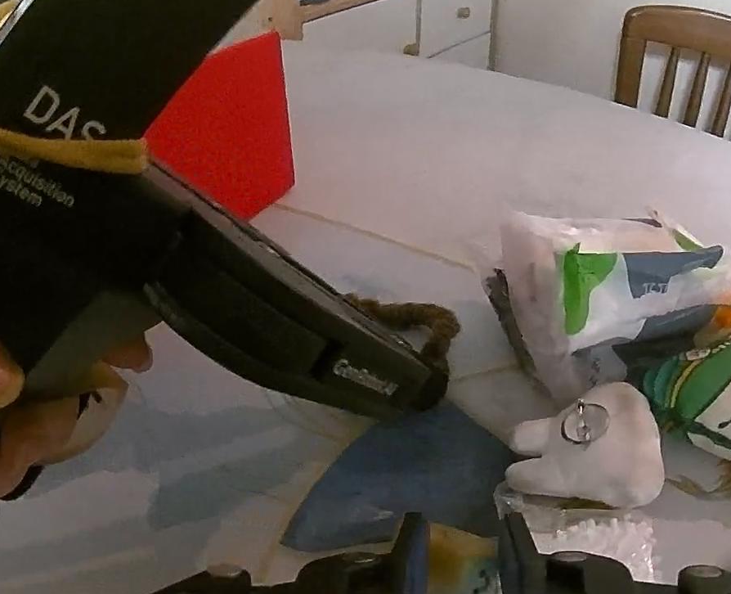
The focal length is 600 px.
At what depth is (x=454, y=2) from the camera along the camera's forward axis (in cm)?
101.1

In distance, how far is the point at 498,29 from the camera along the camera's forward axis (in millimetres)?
1177

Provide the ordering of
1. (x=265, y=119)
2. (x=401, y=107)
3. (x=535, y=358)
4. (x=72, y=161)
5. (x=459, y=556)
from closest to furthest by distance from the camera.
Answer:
1. (x=72, y=161)
2. (x=459, y=556)
3. (x=535, y=358)
4. (x=265, y=119)
5. (x=401, y=107)

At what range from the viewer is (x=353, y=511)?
21.0 centimetres

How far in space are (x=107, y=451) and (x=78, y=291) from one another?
150 mm

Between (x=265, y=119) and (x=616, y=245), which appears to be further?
(x=265, y=119)

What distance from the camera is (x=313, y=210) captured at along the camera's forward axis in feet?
1.230

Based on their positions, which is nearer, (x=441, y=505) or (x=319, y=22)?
(x=441, y=505)

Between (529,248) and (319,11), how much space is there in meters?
0.647

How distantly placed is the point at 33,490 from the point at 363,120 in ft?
1.198

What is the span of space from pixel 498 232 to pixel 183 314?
0.857 feet

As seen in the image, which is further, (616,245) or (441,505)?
(616,245)

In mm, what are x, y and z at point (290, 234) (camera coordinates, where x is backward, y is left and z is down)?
(-356, 44, -37)

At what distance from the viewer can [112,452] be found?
0.239m

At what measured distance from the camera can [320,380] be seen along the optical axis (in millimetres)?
123

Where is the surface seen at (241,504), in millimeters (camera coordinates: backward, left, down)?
(-216, 48, 75)

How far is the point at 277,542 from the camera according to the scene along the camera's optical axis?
0.202 meters

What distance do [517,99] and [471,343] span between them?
315 millimetres

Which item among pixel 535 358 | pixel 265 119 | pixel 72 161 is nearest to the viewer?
pixel 72 161

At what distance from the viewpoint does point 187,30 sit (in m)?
0.091

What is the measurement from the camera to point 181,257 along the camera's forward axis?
11.0 centimetres

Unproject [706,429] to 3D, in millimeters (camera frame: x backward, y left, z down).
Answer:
(-195, -123, 46)

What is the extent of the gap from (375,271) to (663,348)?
0.154m
